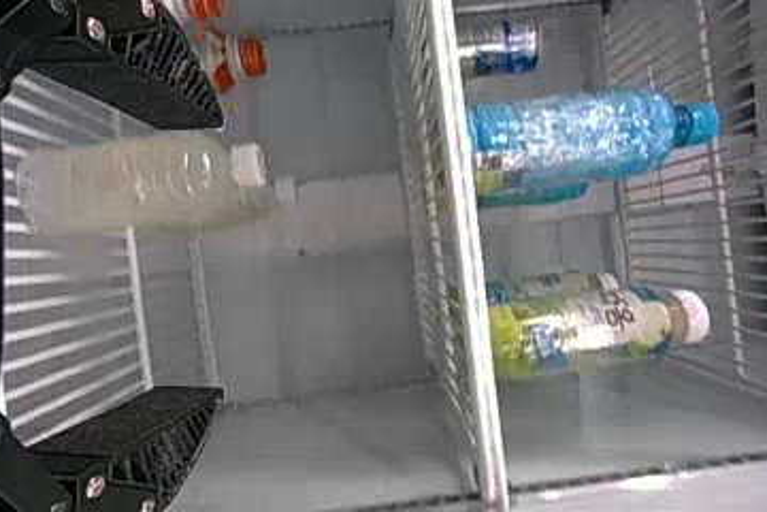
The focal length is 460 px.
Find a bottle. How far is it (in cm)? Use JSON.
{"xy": [557, 333], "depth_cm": 32.4}
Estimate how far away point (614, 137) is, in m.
0.32
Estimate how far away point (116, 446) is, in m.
0.12
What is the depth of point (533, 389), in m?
0.53
